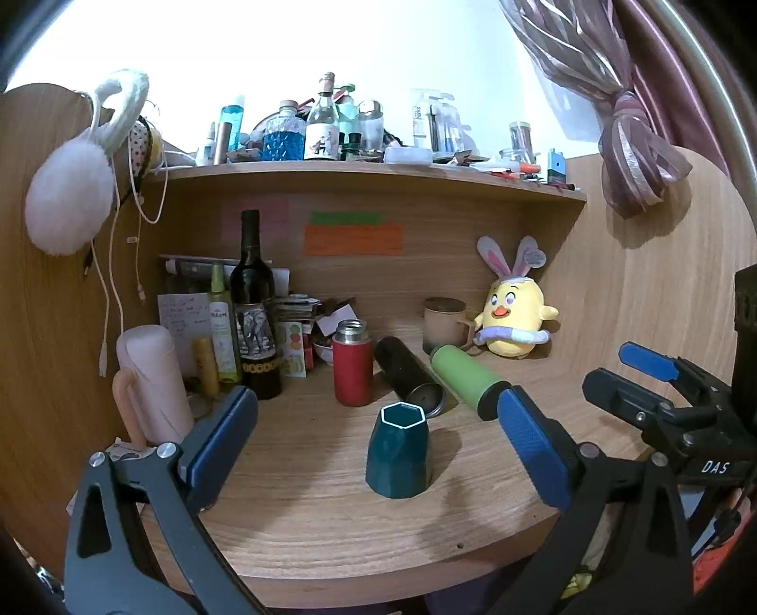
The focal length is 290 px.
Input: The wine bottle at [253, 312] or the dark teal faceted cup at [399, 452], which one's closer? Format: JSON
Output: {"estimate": "dark teal faceted cup"}
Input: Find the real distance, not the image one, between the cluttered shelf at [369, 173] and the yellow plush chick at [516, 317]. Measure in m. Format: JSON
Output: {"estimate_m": 0.406}
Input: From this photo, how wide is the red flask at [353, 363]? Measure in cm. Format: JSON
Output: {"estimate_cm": 5.9}
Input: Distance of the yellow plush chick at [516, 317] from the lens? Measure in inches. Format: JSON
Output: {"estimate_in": 21.8}
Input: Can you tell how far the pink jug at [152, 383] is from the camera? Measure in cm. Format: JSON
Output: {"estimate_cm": 25.2}
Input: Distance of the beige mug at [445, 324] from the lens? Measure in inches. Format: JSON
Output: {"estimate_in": 22.9}
